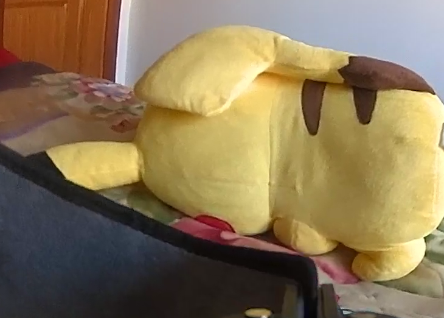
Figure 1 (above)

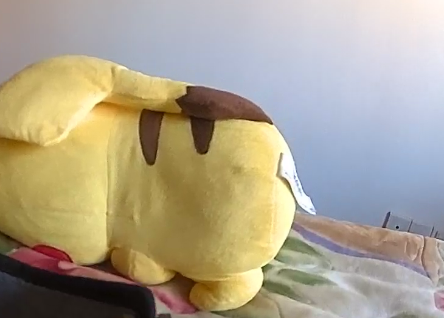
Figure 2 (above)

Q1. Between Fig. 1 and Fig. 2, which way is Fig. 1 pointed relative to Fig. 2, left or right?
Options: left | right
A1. left

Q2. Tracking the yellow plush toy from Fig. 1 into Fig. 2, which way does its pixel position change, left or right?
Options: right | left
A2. left

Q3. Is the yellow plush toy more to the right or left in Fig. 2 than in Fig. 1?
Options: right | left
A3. left

